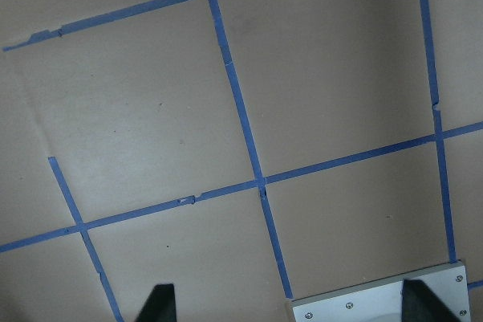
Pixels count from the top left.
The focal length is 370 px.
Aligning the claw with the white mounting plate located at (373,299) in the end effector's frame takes 152 mm to the right and 190 mm down.
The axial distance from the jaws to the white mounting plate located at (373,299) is 357 mm.
